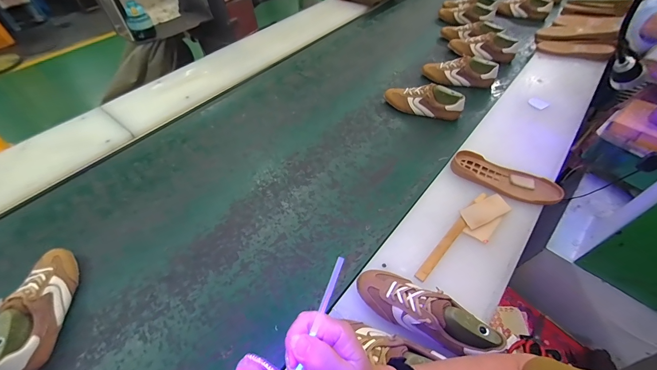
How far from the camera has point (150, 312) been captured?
62.5 centimetres

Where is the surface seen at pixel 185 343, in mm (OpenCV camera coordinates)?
(-290, 320, 585)

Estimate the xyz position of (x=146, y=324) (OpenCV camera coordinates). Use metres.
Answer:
(-0.385, 0.294, 0.611)

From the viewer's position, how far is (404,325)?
20.33 inches

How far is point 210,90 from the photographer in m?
1.147

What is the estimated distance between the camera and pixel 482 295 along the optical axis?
1.945ft

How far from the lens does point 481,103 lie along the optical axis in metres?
1.108

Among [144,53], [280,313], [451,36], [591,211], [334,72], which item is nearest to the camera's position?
[280,313]

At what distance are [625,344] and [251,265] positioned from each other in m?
0.974

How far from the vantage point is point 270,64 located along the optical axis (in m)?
1.320

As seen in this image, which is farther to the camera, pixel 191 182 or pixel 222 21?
pixel 222 21

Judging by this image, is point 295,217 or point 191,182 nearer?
point 295,217

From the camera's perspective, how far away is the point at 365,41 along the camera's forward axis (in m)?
1.441

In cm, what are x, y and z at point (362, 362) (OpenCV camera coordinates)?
(3.1, 16.1, 26.4)

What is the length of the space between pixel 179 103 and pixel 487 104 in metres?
1.161

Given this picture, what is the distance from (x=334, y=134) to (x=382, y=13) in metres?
1.129

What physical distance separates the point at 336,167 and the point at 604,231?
67.5cm

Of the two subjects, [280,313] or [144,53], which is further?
[144,53]

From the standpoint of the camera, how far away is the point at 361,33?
1476 mm

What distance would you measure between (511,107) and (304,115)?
2.531ft

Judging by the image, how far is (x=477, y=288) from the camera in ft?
1.976

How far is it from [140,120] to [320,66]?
2.461 ft

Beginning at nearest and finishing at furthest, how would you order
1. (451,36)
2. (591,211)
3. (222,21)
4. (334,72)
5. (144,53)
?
(591,211) < (334,72) < (451,36) < (222,21) < (144,53)
